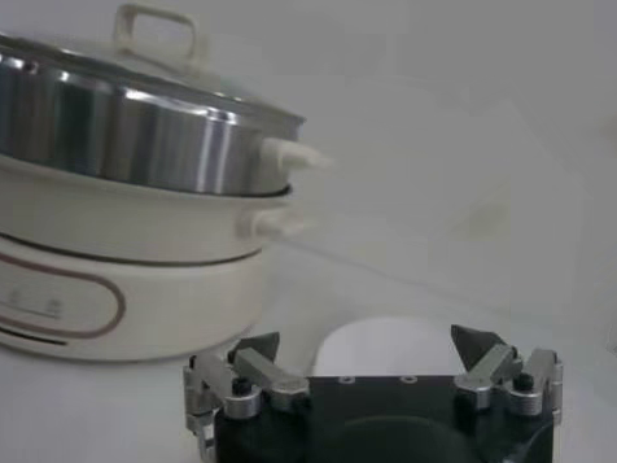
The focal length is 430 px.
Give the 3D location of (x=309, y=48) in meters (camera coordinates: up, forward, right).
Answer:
(0.316, 0.745, 0.002)

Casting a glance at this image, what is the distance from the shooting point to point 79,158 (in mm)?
292

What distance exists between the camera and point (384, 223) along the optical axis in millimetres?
723

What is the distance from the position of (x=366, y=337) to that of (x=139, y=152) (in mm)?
283

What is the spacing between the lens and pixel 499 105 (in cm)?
63.8

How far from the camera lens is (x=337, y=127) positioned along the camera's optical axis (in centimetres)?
74.3

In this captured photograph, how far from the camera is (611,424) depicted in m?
0.409

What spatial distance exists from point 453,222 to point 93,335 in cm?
54.2

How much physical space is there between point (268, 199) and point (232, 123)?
2.89 inches

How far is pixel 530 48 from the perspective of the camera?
613 millimetres

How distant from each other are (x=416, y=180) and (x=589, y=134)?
10.48 inches

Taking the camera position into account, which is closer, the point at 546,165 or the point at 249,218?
the point at 249,218

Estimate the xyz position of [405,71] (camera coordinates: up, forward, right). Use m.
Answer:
(0.258, 0.684, 0.157)

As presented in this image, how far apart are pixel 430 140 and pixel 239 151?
1.420ft

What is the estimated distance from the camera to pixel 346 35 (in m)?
0.720

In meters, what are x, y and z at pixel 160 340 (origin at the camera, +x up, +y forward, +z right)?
(-0.087, 0.351, -0.118)

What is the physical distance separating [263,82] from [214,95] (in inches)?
19.44

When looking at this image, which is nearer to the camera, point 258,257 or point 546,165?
point 258,257

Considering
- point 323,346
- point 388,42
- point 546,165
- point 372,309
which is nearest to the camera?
point 323,346

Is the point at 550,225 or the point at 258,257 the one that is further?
the point at 550,225

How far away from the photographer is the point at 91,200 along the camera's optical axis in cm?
30.3

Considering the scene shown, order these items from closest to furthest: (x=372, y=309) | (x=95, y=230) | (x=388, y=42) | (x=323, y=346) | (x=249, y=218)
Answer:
(x=95, y=230) → (x=249, y=218) → (x=323, y=346) → (x=372, y=309) → (x=388, y=42)

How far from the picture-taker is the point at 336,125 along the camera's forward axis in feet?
2.438
